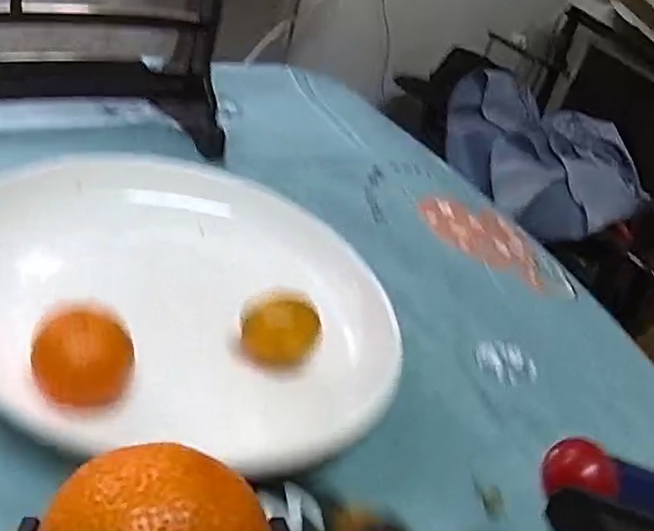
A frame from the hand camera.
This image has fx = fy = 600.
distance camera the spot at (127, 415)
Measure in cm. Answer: 24.8 centimetres or so.
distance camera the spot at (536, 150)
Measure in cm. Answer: 120.2 centimetres or so.
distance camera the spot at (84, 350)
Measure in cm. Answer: 22.7 centimetres or so.
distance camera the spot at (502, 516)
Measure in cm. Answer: 29.3 centimetres or so.
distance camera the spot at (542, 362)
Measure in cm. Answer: 42.2 centimetres or so.
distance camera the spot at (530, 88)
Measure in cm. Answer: 156.5 centimetres or so.
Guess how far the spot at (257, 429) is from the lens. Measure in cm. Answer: Maybe 27.2 centimetres.
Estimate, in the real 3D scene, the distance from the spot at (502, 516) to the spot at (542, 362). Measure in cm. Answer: Roughly 15.6 centimetres.
